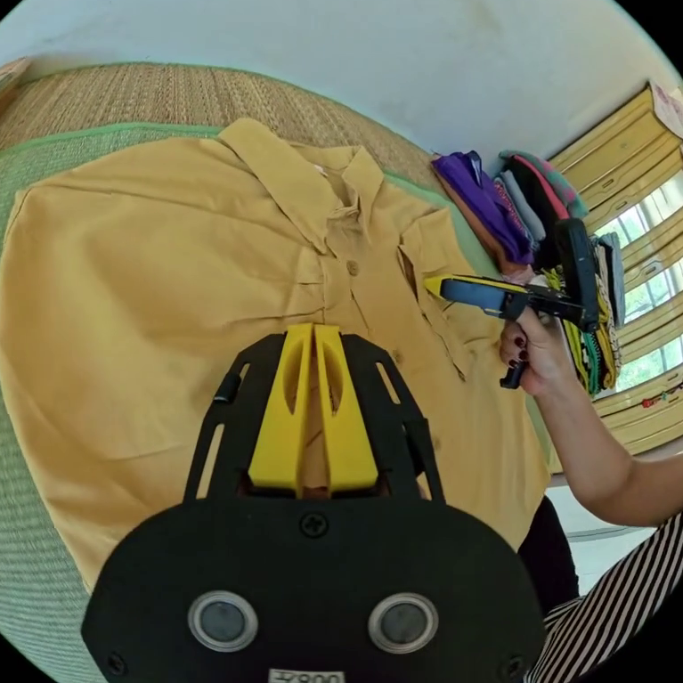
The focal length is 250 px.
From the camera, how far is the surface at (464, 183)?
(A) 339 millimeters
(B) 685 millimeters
(B) 685 millimeters
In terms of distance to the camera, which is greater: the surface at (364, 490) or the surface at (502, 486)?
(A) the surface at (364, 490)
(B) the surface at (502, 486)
(B) the surface at (502, 486)
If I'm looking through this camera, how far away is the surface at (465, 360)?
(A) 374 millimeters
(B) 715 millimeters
(A) 374 millimeters
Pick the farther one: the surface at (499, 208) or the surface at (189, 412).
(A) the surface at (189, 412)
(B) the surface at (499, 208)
(B) the surface at (499, 208)
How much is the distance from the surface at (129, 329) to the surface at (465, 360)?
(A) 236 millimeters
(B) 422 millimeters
(B) 422 millimeters
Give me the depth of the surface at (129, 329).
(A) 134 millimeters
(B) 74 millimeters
(A) 134 millimeters
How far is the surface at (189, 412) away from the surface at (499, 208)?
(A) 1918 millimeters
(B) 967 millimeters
(B) 967 millimeters
